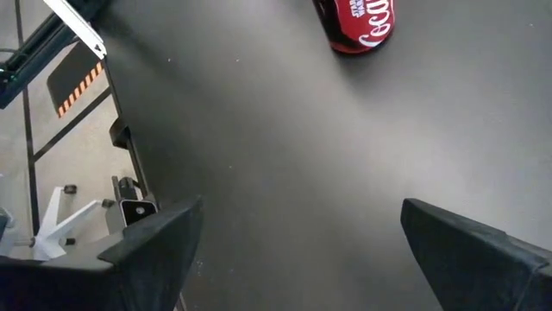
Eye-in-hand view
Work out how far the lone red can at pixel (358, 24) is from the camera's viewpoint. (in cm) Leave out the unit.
23.1
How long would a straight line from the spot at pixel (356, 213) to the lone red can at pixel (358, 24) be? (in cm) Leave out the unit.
15.8
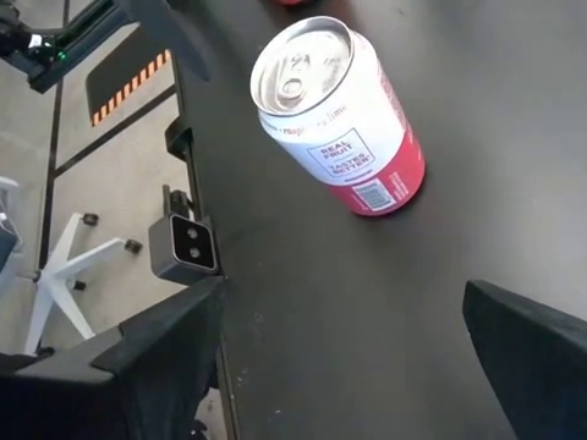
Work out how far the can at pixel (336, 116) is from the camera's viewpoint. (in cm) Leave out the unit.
18.0
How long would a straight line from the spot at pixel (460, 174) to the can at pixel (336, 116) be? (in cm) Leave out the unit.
11.7
